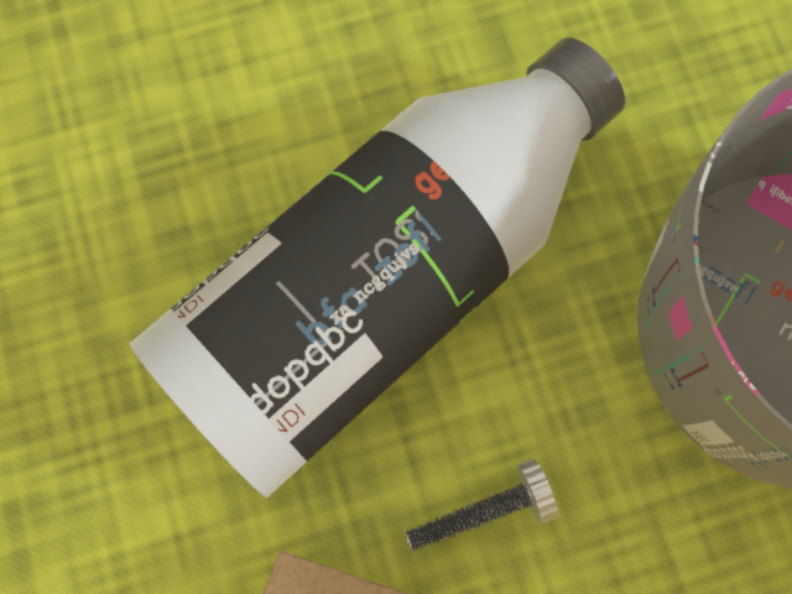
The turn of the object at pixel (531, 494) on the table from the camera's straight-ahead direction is 69°.
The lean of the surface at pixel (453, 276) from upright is 42°.
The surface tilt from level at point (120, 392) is 0°.
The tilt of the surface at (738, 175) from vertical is 7°.
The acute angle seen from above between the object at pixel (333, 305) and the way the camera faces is 48°.
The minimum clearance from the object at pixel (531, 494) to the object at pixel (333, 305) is 35mm.
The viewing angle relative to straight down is 15°.
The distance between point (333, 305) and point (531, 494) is 86mm.
